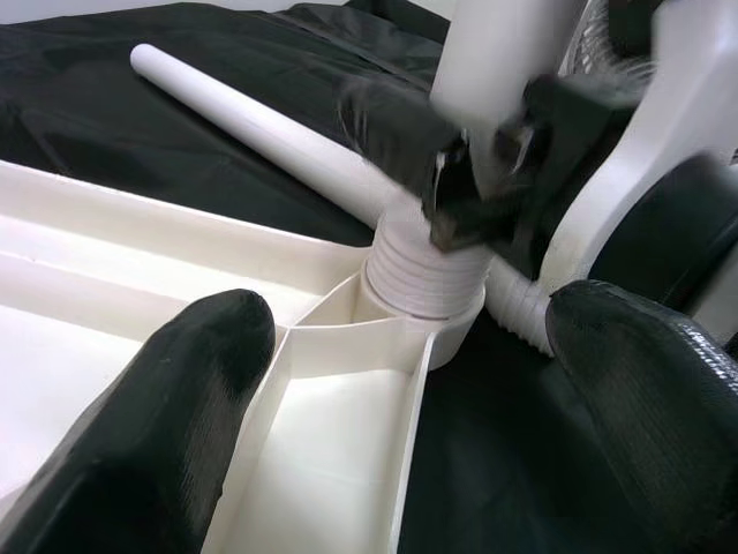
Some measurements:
Q: Depth of the corner socket at 444,329 from the viewer? I need it in centimeters. Number only.
A: 18.4
Q: Could you estimate how far the point at 542,112 is from the camera? I need it in centimeters. Number only.
A: 11.1
Q: Find the distance between the point at 203,417 and the camera. I need it in centimeters. Number only.
A: 6.6
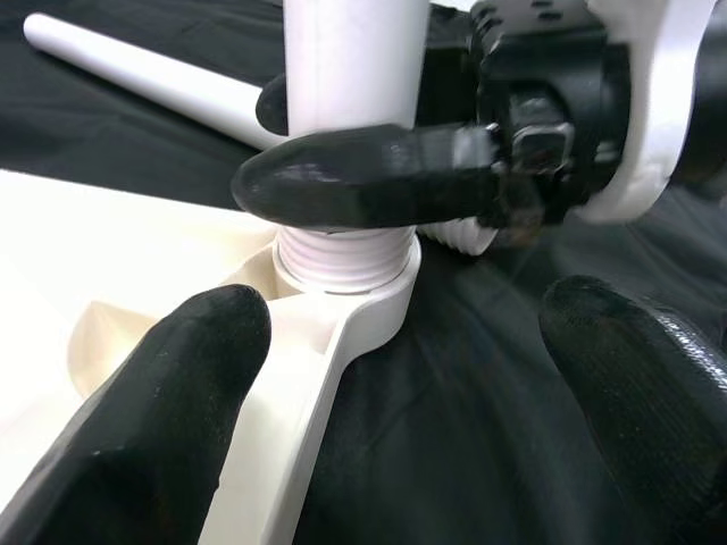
Q: Depth of the leg at 347,112 from the viewer? I need it in centimeters. Number only.
A: 11.7
Q: Could you estimate how far the point at 172,35 is from the camera? I need it in centimeters. Number only.
A: 34.4
Q: Find the distance between the point at 410,169 and the camera. I need it in centimeters. Number only.
A: 10.7
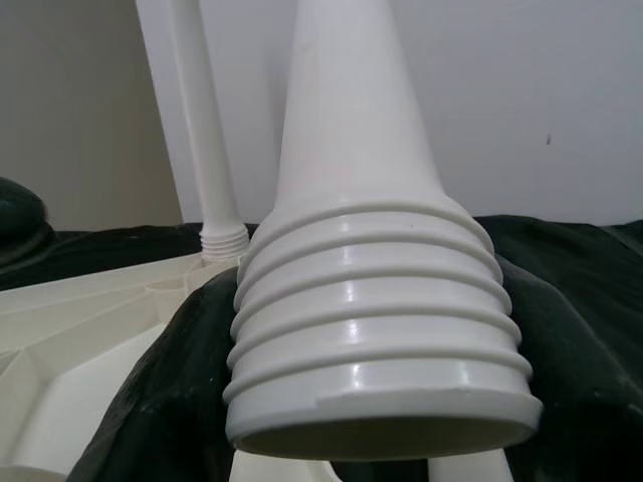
Q: Depth of the leg at 372,332 from the viewer? I need it in centimeters. Number only.
A: 5.4
Q: Could you estimate how far the point at 49,401 is from the camera? I need it in centimeters. Number only.
A: 23.7
Q: Find the distance between the point at 403,442 and the camera. I need it in centimeters. Number only.
A: 6.8
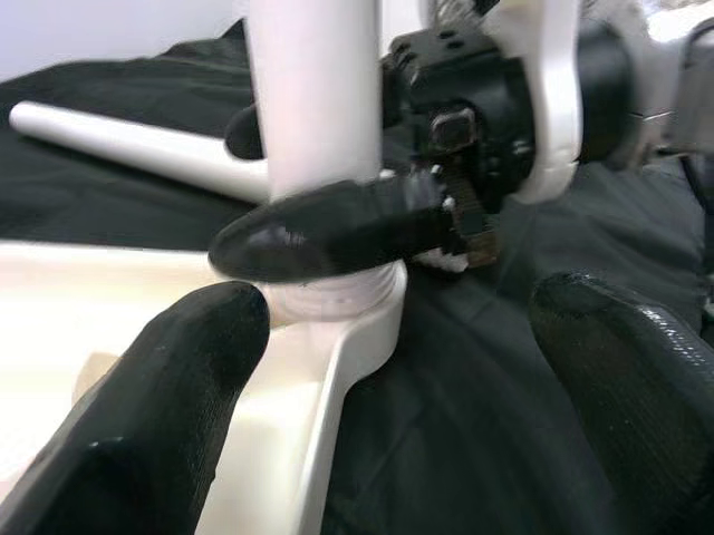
Q: Depth of the corner socket at 347,307 from the viewer? I need it in centimeters. Number only.
A: 15.6
Q: Could you estimate how far the point at 552,44 is from the camera? I need it in centimeters. Number only.
A: 12.2
Q: Find the distance between the point at 591,438 and the camera. I need it in centimeters. Number only.
A: 7.8
